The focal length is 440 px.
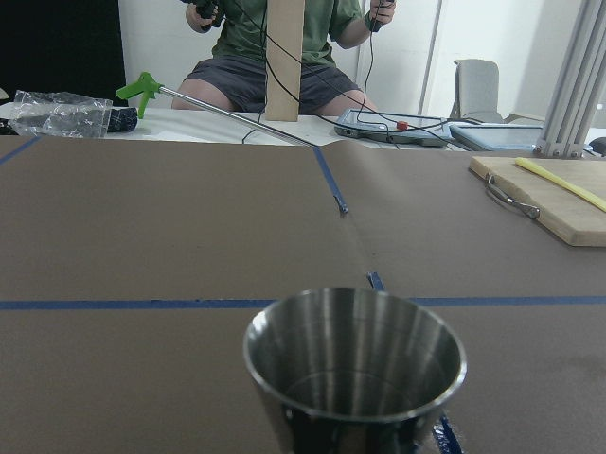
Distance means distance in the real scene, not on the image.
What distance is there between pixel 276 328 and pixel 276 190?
329 mm

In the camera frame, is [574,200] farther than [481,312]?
Yes

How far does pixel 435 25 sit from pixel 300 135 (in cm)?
178.1

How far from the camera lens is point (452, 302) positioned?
0.33m

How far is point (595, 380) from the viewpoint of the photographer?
10.54 inches

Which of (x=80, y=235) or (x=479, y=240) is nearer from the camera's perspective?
(x=80, y=235)

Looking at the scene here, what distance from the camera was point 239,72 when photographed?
4.736 feet

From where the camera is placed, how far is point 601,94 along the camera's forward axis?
0.66 meters

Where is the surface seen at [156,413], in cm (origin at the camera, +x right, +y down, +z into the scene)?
(-7.6, 9.5, 22.7)

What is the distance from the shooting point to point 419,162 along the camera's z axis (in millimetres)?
645

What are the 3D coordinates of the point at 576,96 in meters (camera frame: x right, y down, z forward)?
(0.405, -0.198, 0.652)

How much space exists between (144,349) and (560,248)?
0.38m

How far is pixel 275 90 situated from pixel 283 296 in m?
0.99

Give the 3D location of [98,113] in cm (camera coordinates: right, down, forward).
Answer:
(-41.6, -23.8, 89.6)

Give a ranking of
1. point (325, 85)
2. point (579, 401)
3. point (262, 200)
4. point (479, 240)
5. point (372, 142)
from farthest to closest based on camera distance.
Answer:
point (325, 85) > point (372, 142) > point (262, 200) > point (479, 240) > point (579, 401)

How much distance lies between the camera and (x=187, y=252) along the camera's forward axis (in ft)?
1.23

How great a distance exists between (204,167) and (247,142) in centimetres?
49.6

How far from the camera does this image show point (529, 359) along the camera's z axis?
11.07 inches

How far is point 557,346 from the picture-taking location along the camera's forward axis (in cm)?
29.4

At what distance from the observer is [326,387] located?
202 mm

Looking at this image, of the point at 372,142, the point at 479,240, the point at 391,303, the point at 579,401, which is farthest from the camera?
the point at 372,142

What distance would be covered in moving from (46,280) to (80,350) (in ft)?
0.29

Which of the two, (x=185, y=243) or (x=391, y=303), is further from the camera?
(x=185, y=243)
